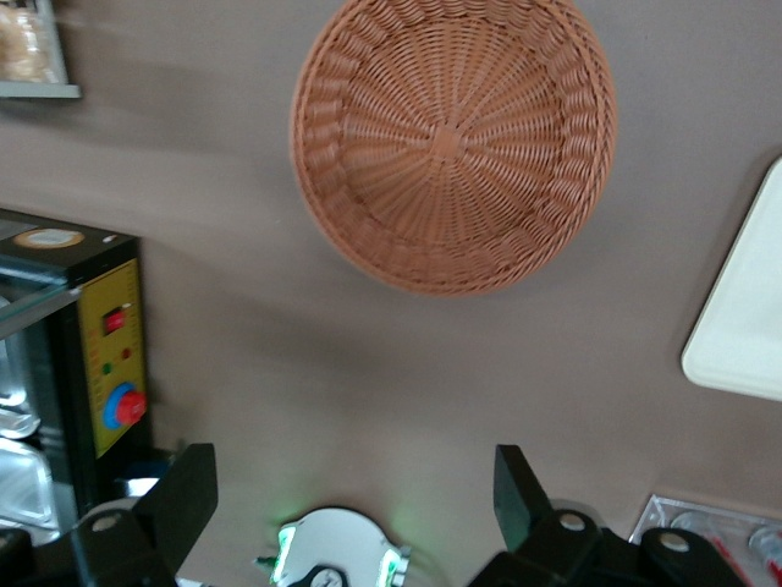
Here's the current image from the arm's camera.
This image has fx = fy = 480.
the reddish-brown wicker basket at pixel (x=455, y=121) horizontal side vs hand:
right
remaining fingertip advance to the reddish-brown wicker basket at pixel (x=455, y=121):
34 centimetres
